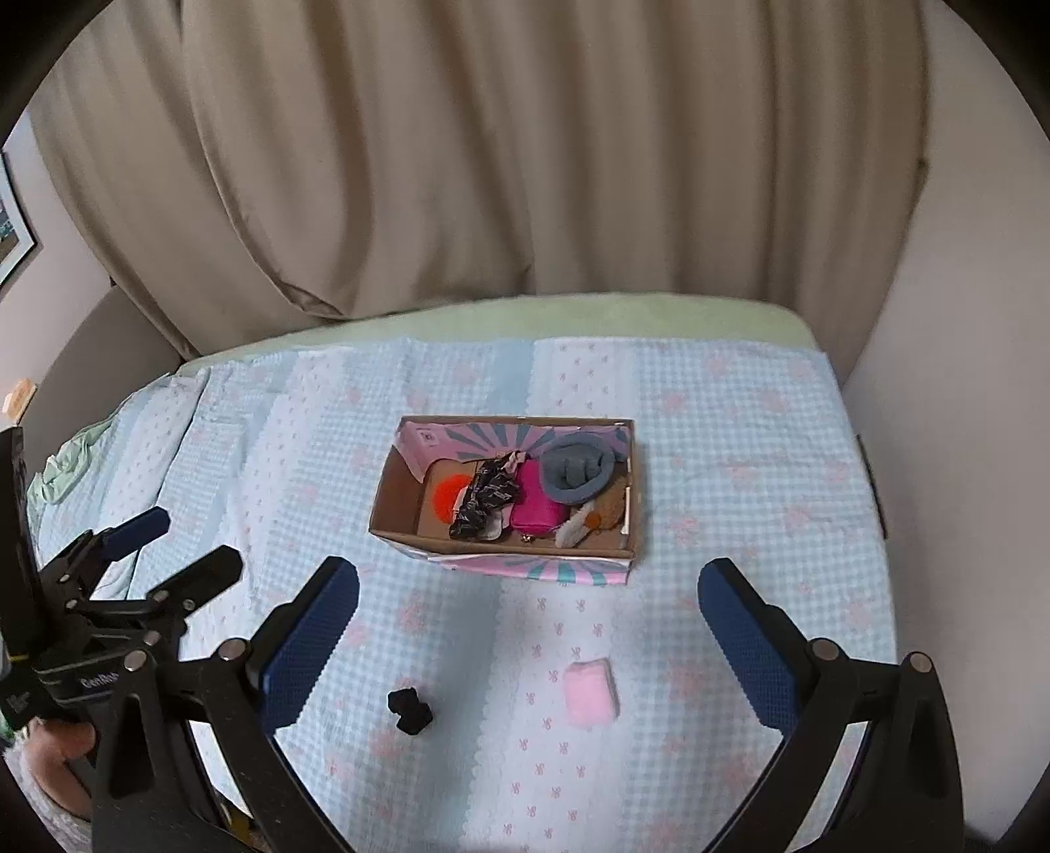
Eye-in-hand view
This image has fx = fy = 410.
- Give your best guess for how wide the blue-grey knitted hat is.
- 3.8 inches.
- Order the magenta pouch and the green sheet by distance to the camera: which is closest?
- The magenta pouch.
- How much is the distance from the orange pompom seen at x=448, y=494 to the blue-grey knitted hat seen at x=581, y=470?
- 7.2 inches.
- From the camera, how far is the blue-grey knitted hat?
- 18.2 inches.
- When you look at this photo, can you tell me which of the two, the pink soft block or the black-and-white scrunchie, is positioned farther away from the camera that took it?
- The black-and-white scrunchie.
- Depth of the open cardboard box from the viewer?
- 17.7 inches.
